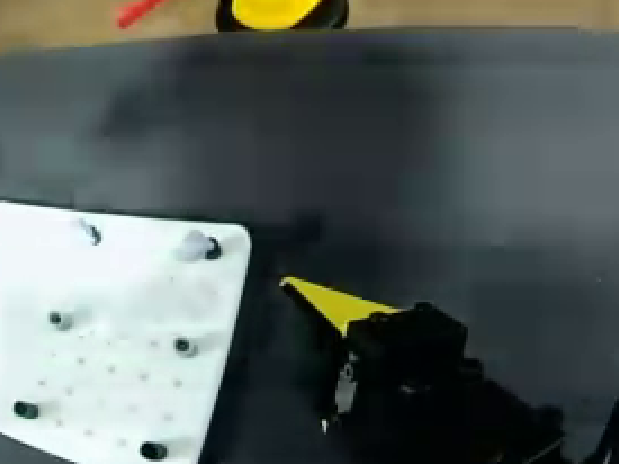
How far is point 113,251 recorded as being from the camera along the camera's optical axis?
0.933 ft

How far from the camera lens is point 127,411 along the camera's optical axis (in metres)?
0.239

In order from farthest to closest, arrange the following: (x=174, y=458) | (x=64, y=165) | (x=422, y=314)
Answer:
(x=64, y=165) > (x=174, y=458) > (x=422, y=314)

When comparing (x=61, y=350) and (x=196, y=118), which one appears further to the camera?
(x=196, y=118)

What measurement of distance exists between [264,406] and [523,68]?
0.302 metres

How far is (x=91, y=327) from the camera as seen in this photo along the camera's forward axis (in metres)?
0.261

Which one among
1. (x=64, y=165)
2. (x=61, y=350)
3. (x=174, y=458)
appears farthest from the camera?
(x=64, y=165)

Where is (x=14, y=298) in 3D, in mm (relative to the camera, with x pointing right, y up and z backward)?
(-186, -52, -269)

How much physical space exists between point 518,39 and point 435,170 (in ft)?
0.515

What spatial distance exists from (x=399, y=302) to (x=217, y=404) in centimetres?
11.3

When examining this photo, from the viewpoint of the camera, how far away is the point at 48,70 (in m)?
0.381

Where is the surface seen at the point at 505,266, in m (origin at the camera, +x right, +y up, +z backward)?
(0.123, -0.027, -0.277)

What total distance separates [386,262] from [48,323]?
0.207 meters

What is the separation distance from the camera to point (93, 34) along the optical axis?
154.7 cm

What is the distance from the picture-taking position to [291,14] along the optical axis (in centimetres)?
94.2

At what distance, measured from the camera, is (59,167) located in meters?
0.326

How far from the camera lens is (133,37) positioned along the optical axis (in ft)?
4.979

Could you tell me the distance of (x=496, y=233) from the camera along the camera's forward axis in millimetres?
287

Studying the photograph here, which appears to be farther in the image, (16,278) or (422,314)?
(16,278)

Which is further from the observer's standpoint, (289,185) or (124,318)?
(289,185)

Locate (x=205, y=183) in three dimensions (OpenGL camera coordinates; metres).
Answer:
(-0.070, 0.033, -0.315)

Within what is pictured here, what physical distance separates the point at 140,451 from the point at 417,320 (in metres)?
0.198
